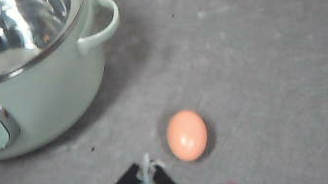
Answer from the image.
Estimate how far the pot at <40, 95> sits to the left or right of the gripper tips. left: 10.4 cm
How much approach distance remains between the fingertips and the pot at <40, 95>? 27.5 cm
